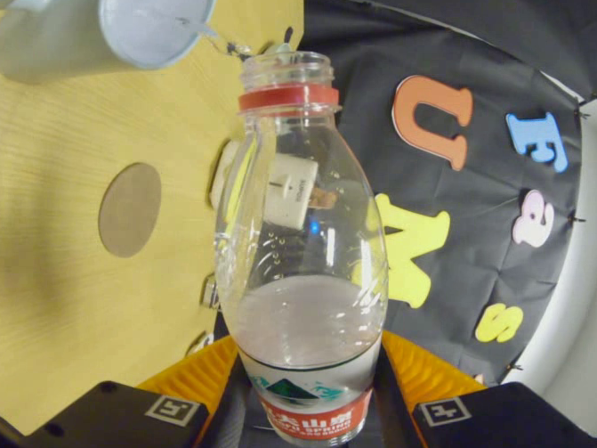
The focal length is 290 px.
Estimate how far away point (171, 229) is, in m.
0.346
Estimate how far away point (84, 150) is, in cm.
17.3
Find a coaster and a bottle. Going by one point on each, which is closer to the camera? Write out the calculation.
Coaster: pixel (130, 209), depth ≈ 25.0 cm
Bottle: pixel (303, 245), depth ≈ 8.4 cm
Comparison: 8.4 < 25.0
Closer to the camera: bottle
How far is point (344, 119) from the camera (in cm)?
80.3
